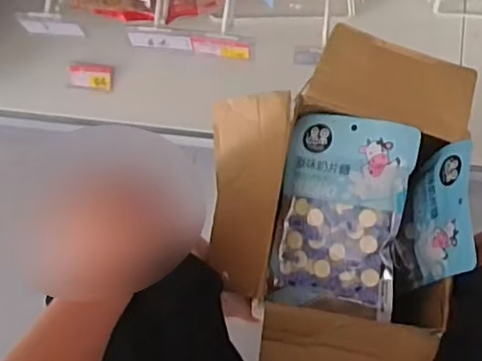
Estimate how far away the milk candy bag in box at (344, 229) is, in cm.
72.8
